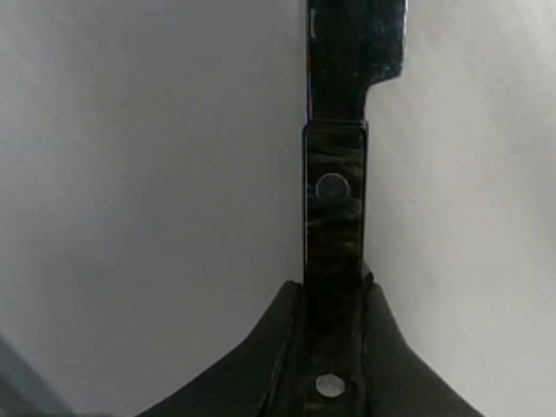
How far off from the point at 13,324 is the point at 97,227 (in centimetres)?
3.5

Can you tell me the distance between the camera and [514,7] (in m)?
0.120

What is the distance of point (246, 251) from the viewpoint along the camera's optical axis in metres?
0.149

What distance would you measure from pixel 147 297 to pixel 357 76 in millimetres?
73

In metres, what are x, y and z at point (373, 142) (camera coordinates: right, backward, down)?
(0.019, -0.134, -0.013)

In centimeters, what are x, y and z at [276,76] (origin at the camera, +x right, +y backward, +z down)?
(0.0, -13.1, -2.5)

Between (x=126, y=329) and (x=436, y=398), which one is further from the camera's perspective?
(x=126, y=329)

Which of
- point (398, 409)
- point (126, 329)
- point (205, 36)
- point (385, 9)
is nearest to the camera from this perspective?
point (398, 409)

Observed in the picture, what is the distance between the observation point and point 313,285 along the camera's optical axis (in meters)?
0.132

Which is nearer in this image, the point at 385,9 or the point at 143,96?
the point at 385,9

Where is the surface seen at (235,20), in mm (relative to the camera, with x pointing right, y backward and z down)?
(-7, -128, -34)

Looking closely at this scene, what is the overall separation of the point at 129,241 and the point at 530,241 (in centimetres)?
8.4

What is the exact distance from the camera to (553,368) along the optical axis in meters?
0.152

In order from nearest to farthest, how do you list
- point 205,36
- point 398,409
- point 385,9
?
point 398,409, point 385,9, point 205,36

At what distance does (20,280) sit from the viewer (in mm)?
159

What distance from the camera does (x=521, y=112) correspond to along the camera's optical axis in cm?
12.7

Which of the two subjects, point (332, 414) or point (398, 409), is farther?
point (332, 414)

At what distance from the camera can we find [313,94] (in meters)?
0.116

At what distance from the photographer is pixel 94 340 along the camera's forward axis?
0.164m

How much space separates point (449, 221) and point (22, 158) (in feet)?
0.286

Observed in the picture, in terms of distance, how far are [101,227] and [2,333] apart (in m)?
0.040

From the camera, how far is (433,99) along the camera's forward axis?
12.9 cm

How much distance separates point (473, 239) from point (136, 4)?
80mm
